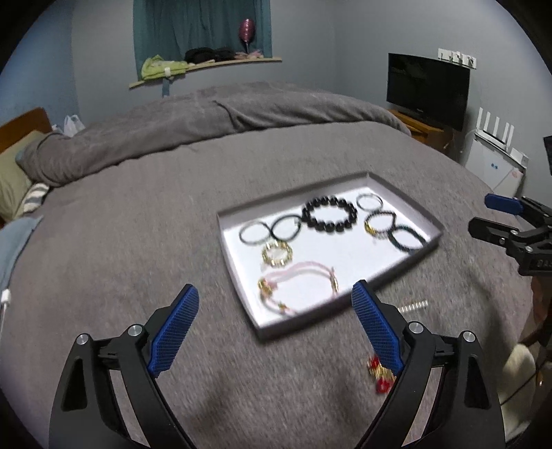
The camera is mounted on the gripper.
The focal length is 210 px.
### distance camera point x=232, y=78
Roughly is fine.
Around 180 cm.

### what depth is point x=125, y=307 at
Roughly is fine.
Around 22 cm.

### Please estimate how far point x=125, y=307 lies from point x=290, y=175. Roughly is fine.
Around 39 cm.

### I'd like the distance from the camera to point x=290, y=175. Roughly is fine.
Around 44 cm.

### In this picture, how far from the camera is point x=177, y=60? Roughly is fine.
Around 156 cm.

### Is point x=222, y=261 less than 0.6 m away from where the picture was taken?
Yes.

